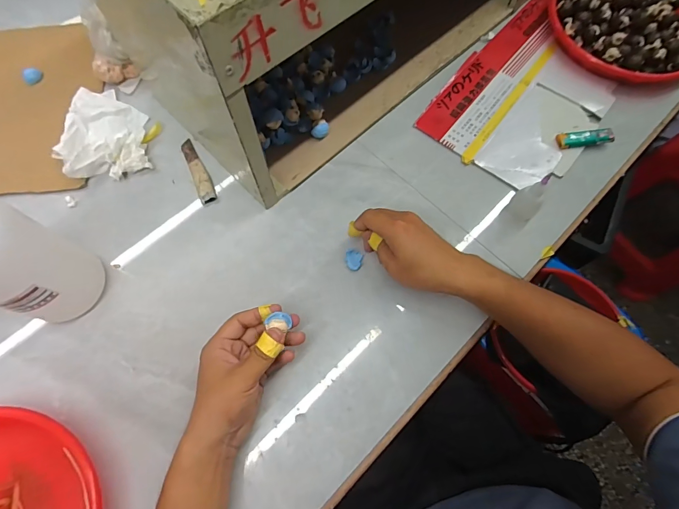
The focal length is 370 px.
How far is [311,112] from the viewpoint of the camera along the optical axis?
54.1 cm

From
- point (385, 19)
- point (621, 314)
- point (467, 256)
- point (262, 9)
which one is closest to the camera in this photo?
point (262, 9)

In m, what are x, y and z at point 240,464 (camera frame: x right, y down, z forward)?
(-0.103, 0.219, 0.405)

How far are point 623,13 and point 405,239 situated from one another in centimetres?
53.1

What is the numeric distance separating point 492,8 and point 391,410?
670 mm

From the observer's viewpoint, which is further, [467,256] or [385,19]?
[385,19]

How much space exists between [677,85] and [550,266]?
0.364 m

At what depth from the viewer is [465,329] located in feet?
1.505

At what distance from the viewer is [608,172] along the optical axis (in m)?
0.515

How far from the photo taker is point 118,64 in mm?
575

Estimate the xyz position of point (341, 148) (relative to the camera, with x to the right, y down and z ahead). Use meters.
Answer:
(0.004, -0.159, 0.548)

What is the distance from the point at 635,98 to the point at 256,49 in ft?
1.893

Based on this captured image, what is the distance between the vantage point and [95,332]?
46.3 cm

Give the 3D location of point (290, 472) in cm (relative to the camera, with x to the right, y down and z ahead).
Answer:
(-5.1, 22.8, 40.6)

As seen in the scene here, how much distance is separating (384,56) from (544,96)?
0.256m

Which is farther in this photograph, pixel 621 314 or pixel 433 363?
pixel 621 314

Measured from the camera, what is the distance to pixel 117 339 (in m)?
0.460

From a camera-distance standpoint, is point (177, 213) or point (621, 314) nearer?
point (177, 213)

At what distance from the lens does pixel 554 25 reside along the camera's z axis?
0.586 m

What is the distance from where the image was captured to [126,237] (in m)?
0.506

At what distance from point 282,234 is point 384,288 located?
154 millimetres

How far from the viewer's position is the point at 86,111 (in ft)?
1.787

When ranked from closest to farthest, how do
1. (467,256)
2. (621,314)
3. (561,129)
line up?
1. (467,256)
2. (561,129)
3. (621,314)
